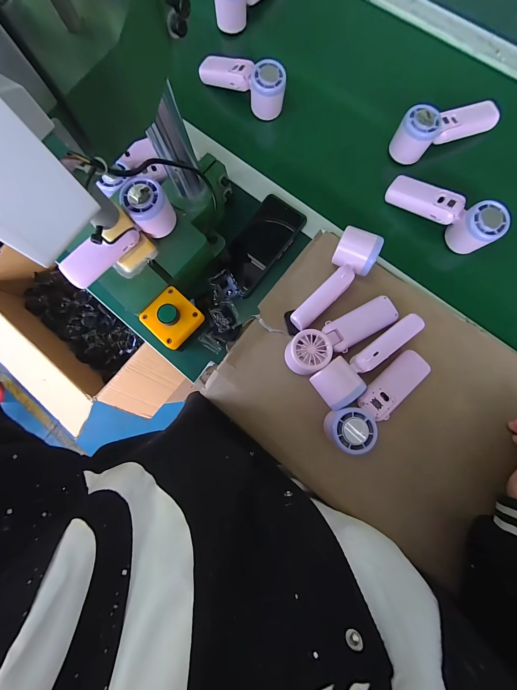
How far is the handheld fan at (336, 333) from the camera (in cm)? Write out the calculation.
Edges: (287, 366), (391, 301)
Actual size ≈ 16.9 cm
Apparent size = √((391 − 287)² + (366 − 301)²) = 123 px
Focal length ≈ 270 px
Depth = focal length × actual size ÷ apparent size = 270 × 16.9 ÷ 123 = 37.1 cm
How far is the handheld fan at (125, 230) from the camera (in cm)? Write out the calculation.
Edges: (135, 177), (87, 289)
Actual size ≈ 16.4 cm
Apparent size = √((135 − 87)² + (289 − 177)²) = 122 px
Depth = focal length × actual size ÷ apparent size = 270 × 16.4 ÷ 122 = 36.3 cm
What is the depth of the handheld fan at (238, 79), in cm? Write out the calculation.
Edges: (198, 75), (286, 75)
Actual size ≈ 15.0 cm
Apparent size = 286 − 198 = 88 px
Depth = focal length × actual size ÷ apparent size = 270 × 15.0 ÷ 88 = 46.0 cm
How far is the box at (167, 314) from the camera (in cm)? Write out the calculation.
Edges: (153, 300), (190, 336)
Actual size ≈ 7.6 cm
Apparent size = √((190 − 153)² + (336 − 300)²) = 52 px
Depth = focal length × actual size ÷ apparent size = 270 × 7.6 ÷ 52 = 39.5 cm
